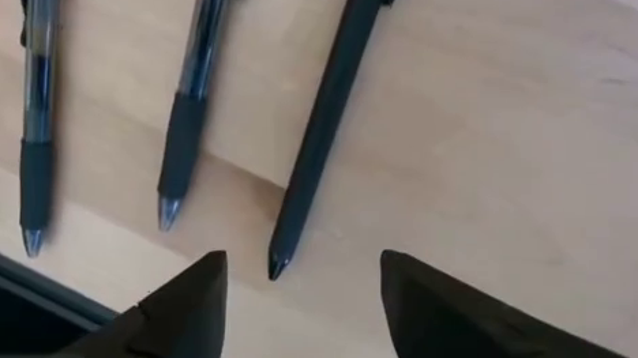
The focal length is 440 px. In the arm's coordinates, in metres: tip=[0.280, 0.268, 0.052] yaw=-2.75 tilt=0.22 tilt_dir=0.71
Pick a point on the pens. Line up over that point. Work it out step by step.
Pens: pixel (192, 74)
Where the gripper would land: (322, 183)
Offset right in the picture ≈ -0.047 m
Offset up in the picture ≈ 0.036 m
Picture right, in the arm's axes = (cos(yaw), sin(yaw)) = (cos(-2.75), sin(-2.75)) = (-0.924, -0.382)
Picture up, in the arm's axes = (-sin(yaw), cos(yaw)) = (0.382, -0.924)
Move = offset right * picture right + offset up * picture up = -0.047 * (-0.924, -0.382) + 0.036 * (0.382, -0.924) = (0.057, -0.015) m
Goal = tip + move = (0.280, 0.268) + (0.057, -0.015) = (0.337, 0.253) m
Distance to move = sqrt(0.057^2 + (-0.015)^2) = 0.059 m
Lined up already (within 0.02 m)? 0.059 >= 0.02, so no
